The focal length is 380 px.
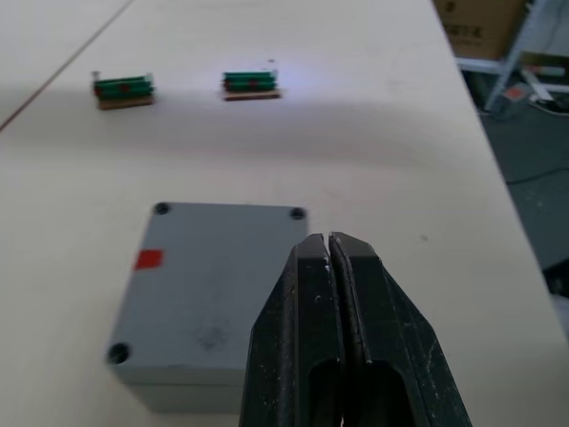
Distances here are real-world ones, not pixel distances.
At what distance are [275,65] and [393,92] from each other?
118 mm

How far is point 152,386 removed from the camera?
13.7 cm

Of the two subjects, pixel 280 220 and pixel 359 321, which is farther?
pixel 280 220

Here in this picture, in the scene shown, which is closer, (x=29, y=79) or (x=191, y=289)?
(x=191, y=289)

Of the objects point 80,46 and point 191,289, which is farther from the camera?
point 80,46

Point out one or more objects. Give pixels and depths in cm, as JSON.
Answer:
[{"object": "lid", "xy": [214, 272], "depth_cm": 14.9}]

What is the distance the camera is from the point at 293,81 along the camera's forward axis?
35.4 centimetres

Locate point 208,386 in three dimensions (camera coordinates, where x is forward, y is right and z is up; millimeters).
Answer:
(137, -28, -63)

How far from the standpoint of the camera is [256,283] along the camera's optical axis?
0.147m

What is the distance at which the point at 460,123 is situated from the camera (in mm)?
327

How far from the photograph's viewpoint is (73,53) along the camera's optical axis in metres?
0.362

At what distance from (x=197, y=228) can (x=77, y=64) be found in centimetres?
28.2

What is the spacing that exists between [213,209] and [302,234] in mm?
42

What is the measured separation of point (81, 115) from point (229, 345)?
0.254 meters

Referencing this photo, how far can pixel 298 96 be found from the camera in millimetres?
337

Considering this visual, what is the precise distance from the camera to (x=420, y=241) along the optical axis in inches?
9.25

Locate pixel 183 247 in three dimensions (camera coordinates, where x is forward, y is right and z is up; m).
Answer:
(0.157, -0.042, -0.014)

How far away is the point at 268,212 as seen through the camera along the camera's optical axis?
173mm
